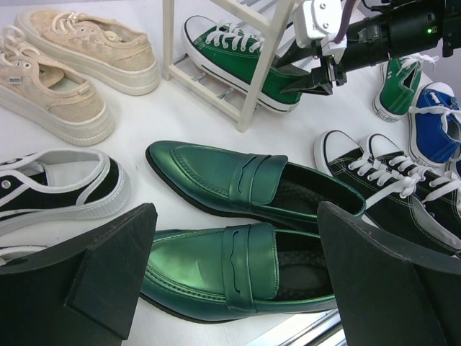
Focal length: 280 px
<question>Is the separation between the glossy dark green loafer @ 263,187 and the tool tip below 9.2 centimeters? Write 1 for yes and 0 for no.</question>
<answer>0</answer>
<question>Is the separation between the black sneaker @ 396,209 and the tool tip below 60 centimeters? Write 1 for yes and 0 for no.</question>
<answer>1</answer>
